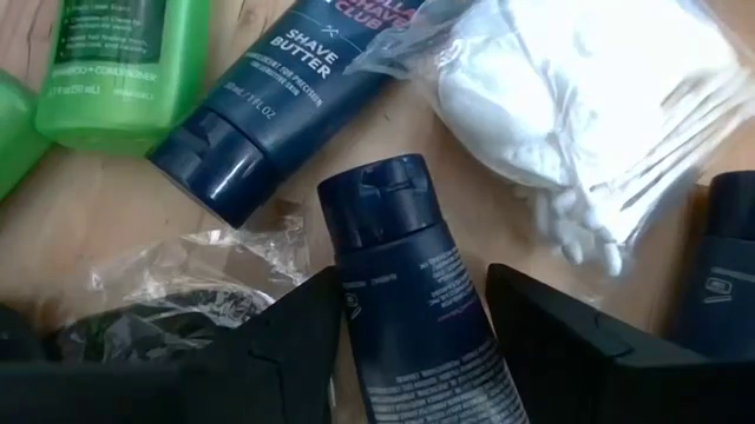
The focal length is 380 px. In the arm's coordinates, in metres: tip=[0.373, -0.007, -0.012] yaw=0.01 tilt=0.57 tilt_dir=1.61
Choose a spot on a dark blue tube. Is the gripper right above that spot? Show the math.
Dark blue tube: at (420, 293)
Going straight down, the gripper lands at: (422, 276)
Gap right in the picture ≈ -0.002 m
Gap up in the picture ≈ -0.005 m
Picture right, in the arm's axes = (cos(yaw), sin(yaw)) = (cos(0.01), sin(0.01)) = (1.000, 0.010)
Picture up, in the arm's axes = (-sin(yaw), cos(yaw)) = (-0.010, 1.000)
Move = gap right × picture right + gap up × picture up = -0.002 × (1.000, 0.010) + (-0.005) × (-0.010, 1.000) = (-0.002, -0.005) m
New position = tip + move = (0.373, -0.007) + (-0.002, -0.005) = (0.371, -0.012) m
Length of the move = √((-0.002)² + (-0.005)²) = 0.005 m
Lined up (within 0.02 m)? 0.005 < 0.02, so yes
